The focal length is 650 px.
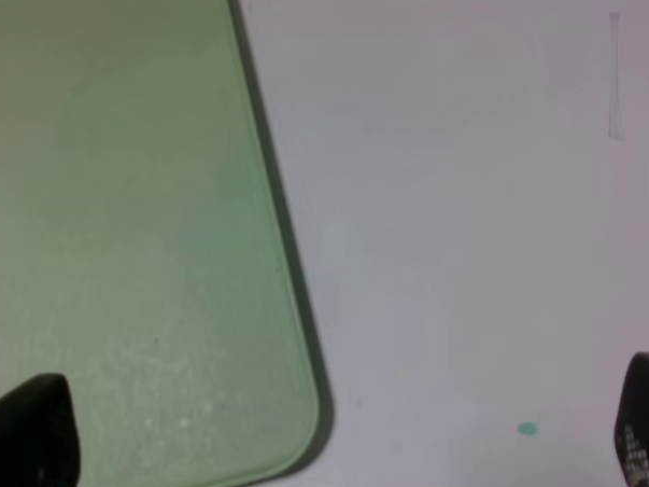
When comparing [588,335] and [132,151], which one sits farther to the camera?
[132,151]

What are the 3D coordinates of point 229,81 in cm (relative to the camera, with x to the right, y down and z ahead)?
(-6.0, -10.3, 41.8)

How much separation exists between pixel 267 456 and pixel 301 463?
18 millimetres

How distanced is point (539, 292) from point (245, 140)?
0.193 meters

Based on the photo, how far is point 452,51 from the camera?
40.7 centimetres

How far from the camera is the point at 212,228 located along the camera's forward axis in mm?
385

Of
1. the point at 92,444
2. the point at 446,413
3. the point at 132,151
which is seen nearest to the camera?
the point at 92,444

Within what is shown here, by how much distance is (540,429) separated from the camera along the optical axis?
327mm

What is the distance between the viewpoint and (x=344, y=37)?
422mm

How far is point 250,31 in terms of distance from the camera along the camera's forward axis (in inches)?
17.12

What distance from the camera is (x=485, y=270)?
0.358m

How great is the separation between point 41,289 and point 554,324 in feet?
0.953

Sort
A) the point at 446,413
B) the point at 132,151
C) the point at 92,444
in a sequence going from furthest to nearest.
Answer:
the point at 132,151 → the point at 446,413 → the point at 92,444

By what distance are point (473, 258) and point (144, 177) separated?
7.97 inches

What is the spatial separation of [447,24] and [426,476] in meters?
0.269

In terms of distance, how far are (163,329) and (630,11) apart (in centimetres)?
33.3

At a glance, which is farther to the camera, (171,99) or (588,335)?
(171,99)

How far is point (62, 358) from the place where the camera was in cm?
37.0

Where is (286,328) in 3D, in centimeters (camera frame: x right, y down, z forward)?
(-2.1, 4.7, 35.9)

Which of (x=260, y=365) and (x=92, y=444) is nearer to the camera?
(x=92, y=444)

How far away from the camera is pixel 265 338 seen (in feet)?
1.176

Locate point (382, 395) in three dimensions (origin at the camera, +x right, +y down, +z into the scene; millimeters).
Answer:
(31, 81, 345)

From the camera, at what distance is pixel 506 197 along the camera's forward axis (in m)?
0.370
